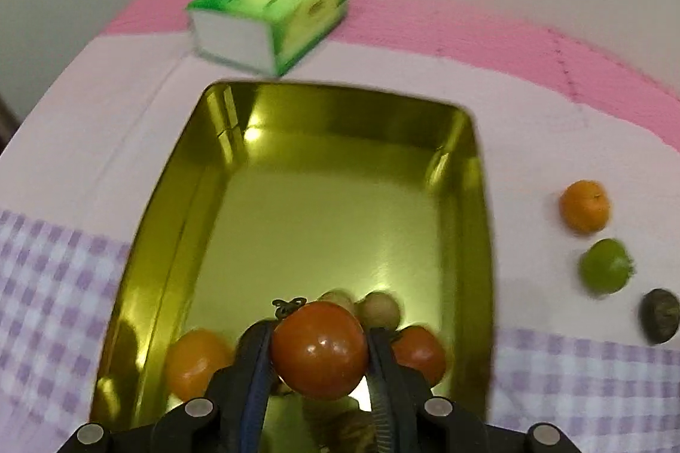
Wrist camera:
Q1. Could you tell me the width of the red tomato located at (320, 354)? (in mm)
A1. around 29 millimetres

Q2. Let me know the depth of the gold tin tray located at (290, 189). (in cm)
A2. around 24.0 centimetres

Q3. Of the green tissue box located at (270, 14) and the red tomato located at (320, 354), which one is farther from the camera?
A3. the green tissue box

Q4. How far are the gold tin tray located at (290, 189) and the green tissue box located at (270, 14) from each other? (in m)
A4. around 0.143 metres

